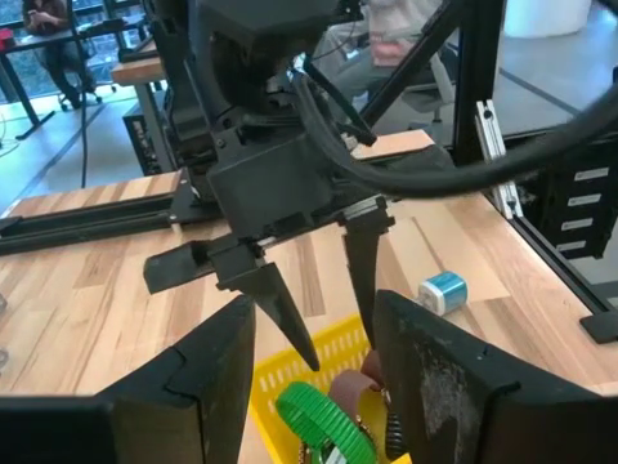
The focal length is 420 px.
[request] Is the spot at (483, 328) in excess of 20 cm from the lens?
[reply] Yes.
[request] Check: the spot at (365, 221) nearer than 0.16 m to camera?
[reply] No.
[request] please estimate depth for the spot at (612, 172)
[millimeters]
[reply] About 606 mm.
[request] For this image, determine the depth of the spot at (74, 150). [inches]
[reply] About 133.3 in.
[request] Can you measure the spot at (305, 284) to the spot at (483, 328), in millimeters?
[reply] About 180 mm.
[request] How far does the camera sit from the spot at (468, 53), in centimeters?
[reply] About 50.9 cm.
